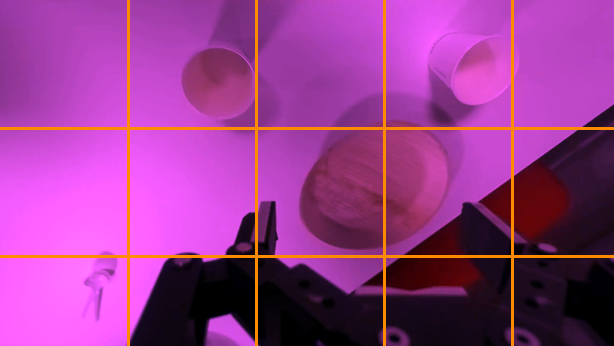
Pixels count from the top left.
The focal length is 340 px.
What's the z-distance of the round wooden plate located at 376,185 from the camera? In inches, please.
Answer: Depth: 22.2 inches.
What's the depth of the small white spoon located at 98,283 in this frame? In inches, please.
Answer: Maybe 22.8 inches.
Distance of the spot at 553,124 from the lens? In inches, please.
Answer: I'd estimate 21.8 inches.
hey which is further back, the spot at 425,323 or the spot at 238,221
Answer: The farther one is the spot at 238,221.
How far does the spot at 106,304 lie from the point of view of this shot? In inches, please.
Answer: About 24.5 inches from the camera.
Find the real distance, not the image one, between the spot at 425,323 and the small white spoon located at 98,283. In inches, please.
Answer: They're about 25.7 inches apart.
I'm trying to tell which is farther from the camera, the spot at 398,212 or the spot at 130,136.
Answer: The more distant is the spot at 398,212.
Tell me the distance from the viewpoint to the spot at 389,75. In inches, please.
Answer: Depth: 18.4 inches.
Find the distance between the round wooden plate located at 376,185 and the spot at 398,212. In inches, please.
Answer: Roughly 3.2 inches in a straight line.
